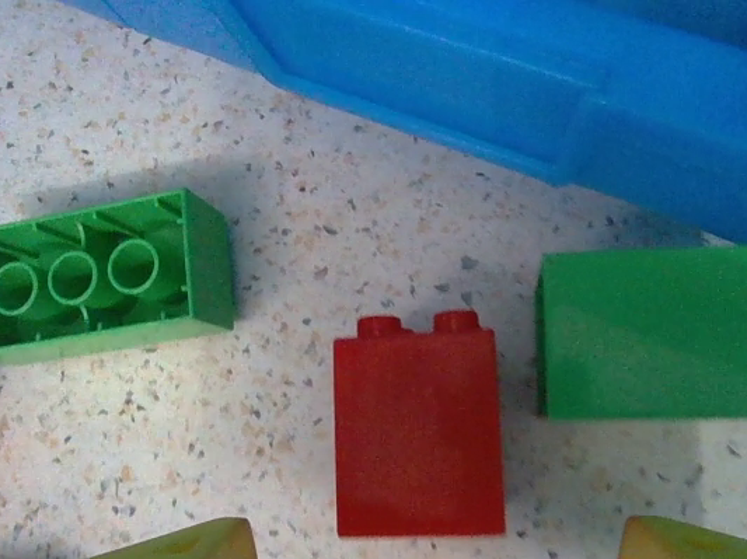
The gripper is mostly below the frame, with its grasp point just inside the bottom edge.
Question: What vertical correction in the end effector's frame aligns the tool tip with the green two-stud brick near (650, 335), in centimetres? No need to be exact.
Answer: up 3cm

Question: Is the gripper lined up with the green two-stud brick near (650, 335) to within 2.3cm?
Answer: no

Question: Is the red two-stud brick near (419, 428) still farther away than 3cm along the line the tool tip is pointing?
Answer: no

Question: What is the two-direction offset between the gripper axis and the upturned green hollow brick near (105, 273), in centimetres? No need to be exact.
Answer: left 8cm; up 3cm

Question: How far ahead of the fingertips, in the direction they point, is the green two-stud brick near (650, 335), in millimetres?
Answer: approximately 22mm

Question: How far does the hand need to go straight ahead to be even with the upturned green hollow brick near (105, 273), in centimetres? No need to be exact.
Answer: approximately 6cm

